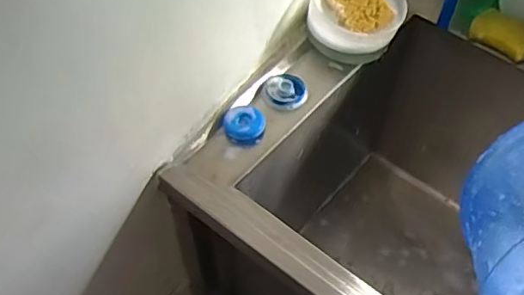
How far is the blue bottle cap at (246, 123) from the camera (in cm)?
74.3
